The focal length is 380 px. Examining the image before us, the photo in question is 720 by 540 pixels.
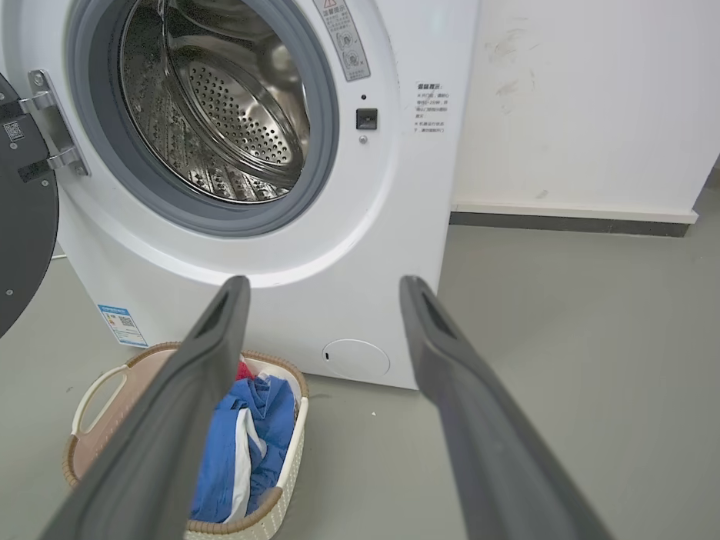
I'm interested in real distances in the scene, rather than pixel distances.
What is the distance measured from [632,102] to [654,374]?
0.589 metres

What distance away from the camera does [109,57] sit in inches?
17.23

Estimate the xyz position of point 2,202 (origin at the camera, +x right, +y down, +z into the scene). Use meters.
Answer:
(-0.431, -0.082, 0.405)

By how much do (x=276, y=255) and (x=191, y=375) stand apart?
47.8cm

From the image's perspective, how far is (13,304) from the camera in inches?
17.70

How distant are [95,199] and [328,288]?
37.6 centimetres

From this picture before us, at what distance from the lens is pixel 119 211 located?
534 millimetres

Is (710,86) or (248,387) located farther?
(710,86)

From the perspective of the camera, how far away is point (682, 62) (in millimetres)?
835

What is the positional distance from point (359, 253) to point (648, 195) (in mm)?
905

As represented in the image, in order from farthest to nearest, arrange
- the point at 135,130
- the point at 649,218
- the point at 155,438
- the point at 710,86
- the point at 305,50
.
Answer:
the point at 649,218 > the point at 710,86 > the point at 135,130 > the point at 305,50 > the point at 155,438

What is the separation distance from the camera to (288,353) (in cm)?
66.0

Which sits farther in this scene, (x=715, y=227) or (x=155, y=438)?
(x=715, y=227)

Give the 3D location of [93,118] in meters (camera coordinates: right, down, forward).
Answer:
(-0.344, -0.196, 0.449)

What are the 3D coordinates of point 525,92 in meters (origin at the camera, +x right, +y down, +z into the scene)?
(0.373, -0.405, 0.897)

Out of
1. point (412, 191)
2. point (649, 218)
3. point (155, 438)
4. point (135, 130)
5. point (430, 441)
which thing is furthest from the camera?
point (649, 218)

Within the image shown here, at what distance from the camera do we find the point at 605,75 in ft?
2.827

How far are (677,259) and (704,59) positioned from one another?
458mm

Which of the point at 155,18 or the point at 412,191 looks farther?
the point at 155,18

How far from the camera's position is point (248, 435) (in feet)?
1.630

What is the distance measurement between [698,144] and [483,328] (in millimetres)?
680

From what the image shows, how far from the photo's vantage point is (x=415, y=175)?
0.422 m

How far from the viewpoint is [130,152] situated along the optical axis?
0.506 meters
